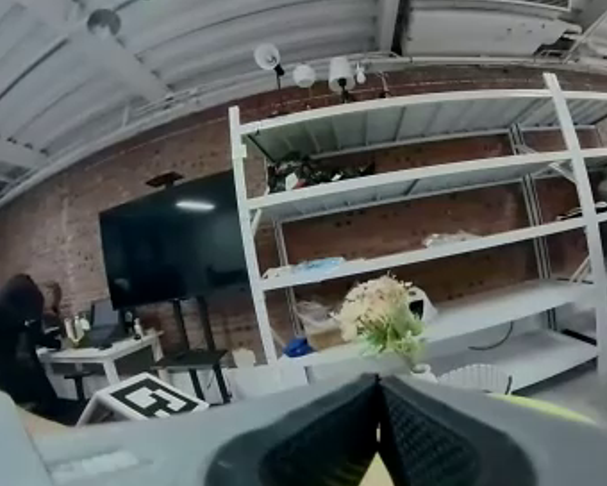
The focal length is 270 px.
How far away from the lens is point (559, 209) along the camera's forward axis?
1.70m

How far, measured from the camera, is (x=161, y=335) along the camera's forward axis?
2374mm

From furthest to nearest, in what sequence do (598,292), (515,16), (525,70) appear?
(525,70) > (515,16) > (598,292)

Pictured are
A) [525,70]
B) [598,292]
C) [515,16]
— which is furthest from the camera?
[525,70]

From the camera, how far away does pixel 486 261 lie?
185.9cm

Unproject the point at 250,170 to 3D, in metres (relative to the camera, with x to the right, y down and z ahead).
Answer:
(-0.457, -0.608, 2.307)

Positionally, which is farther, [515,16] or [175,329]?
[175,329]

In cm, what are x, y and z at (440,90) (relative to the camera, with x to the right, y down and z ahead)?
(115.6, -139.5, 201.6)

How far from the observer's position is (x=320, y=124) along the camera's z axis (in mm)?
1635

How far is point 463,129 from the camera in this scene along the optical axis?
185.2 cm

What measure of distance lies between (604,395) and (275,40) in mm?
3660

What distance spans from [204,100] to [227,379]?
8.057 ft

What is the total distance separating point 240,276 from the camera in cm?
174.1

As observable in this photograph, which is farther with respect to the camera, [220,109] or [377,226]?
[220,109]

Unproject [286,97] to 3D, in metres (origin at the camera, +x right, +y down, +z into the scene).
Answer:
(-0.195, -1.307, 2.321)

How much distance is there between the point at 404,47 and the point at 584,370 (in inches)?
115.05

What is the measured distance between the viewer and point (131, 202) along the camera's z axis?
1.98m

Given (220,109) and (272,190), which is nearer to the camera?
(272,190)

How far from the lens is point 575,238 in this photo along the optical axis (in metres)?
1.64

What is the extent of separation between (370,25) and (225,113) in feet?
5.02

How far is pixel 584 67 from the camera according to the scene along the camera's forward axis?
1.57m

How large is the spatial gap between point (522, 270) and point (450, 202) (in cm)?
86.7

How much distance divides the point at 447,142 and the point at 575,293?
5.041 feet
